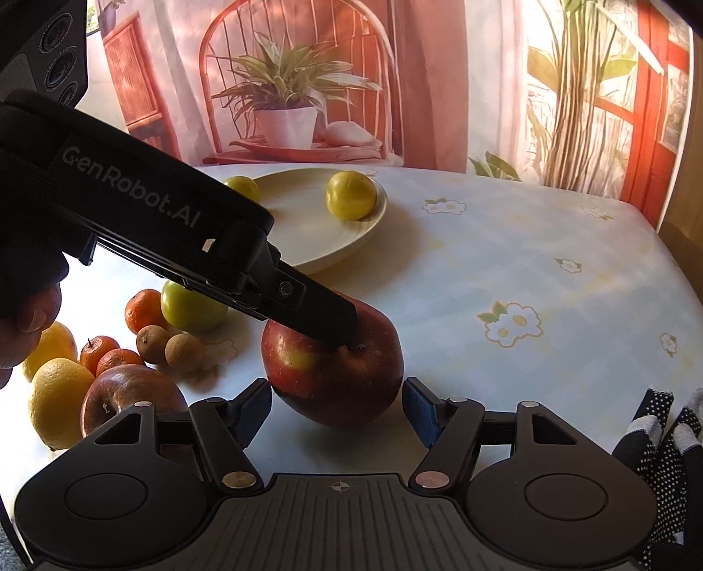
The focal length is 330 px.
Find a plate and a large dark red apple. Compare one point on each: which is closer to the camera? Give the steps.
Plate: pixel (311, 238), depth ≈ 29.1 cm
Large dark red apple: pixel (345, 387), depth ≈ 11.9 cm
Comparison: 11.9 < 29.1
Closer: large dark red apple
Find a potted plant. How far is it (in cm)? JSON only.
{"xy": [286, 86], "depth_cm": 48.6}
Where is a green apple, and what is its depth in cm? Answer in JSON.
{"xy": [191, 312], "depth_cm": 20.8}
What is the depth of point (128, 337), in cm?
23.9
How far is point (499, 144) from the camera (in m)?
0.437
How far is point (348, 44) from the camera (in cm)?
39.7
